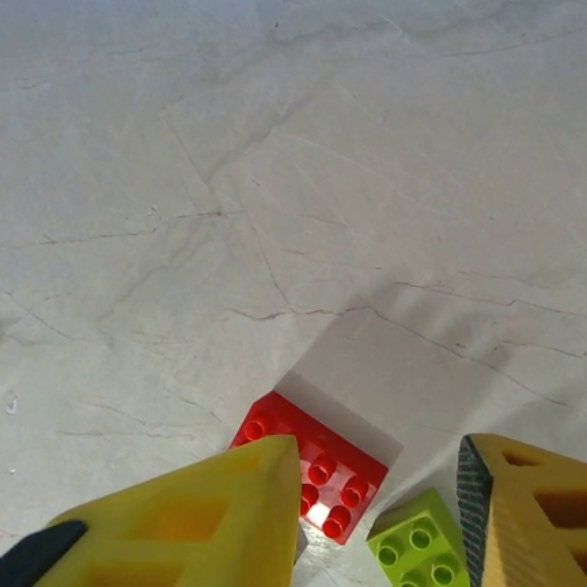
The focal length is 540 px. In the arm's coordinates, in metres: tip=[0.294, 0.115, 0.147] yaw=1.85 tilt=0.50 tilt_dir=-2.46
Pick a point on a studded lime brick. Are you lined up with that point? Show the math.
Studded lime brick: pixel (415, 540)
Going straight down, the gripper lands at: (446, 345)
Gap right in the picture ≈ -0.013 m
Gap up in the picture ≈ -0.076 m
Picture right, in the arm's axes = (cos(yaw), sin(yaw)) = (cos(1.85), sin(1.85)) = (-0.276, 0.961)
Picture up, in the arm's axes = (-sin(yaw), cos(yaw)) = (-0.961, -0.276)
Move = gap right × picture right + gap up × picture up = -0.013 × (-0.276, 0.961) + (-0.076) × (-0.961, -0.276) = (0.077, 0.008) m
Goal = tip + move = (0.294, 0.115) + (0.077, 0.008) = (0.371, 0.123) m
Length of the move = √(0.077² + 0.008²) = 0.077 m
Lined up (within 0.02 m)? 0.077 ≥ 0.02, so no
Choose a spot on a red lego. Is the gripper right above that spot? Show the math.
Red lego: pixel (343, 477)
Going straight down, the gripper lands at: (446, 345)
Gap right in the picture ≈ -0.042 m
Gap up in the picture ≈ -0.052 m
Picture right, in the arm's axes = (cos(yaw), sin(yaw)) = (cos(1.85), sin(1.85)) = (-0.276, 0.961)
Picture up, in the arm's axes = (-sin(yaw), cos(yaw)) = (-0.961, -0.276)
Move = gap right × picture right + gap up × picture up = -0.042 × (-0.276, 0.961) + (-0.052) × (-0.961, -0.276) = (0.062, -0.026) m
Goal = tip + move = (0.294, 0.115) + (0.062, -0.026) = (0.356, 0.089) m
Length of the move = √(0.062² + (-0.026)²) = 0.067 m
Lined up (within 0.02 m)? 0.067 ≥ 0.02, so no
